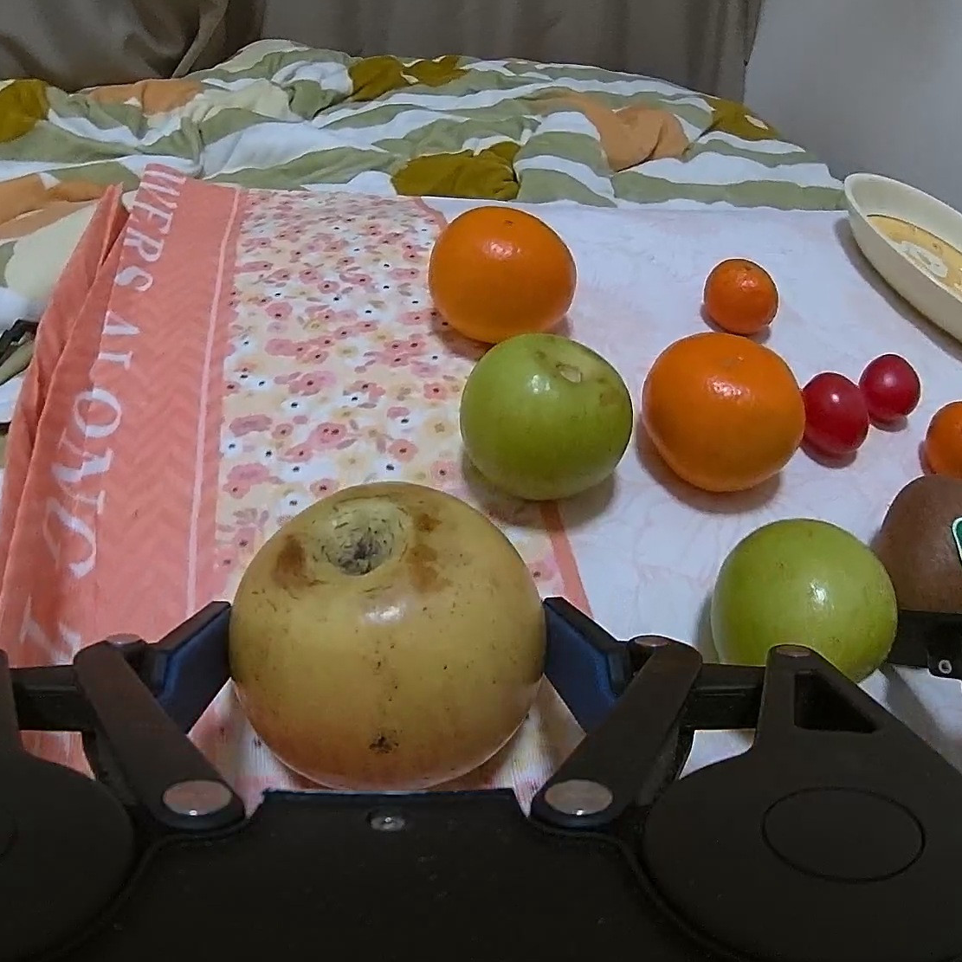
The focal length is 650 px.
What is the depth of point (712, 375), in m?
0.19
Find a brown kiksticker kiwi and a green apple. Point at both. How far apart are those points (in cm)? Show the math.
Brown kiksticker kiwi: pixel (942, 539), depth ≈ 14.8 cm
Green apple: pixel (543, 406), depth ≈ 17.7 cm
Gap in the image plane ≈ 13.8 cm
Depth gap = 17.7 - 14.8 = 2.9 cm
Distance = sqrt(gap in the image plane^2 + depth gap^2) = sqrt(13.8^2 + 2.9^2) = 14.1 cm
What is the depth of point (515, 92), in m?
0.93
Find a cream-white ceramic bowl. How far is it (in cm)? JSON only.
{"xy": [870, 191], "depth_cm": 34.7}
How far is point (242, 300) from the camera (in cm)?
27.7
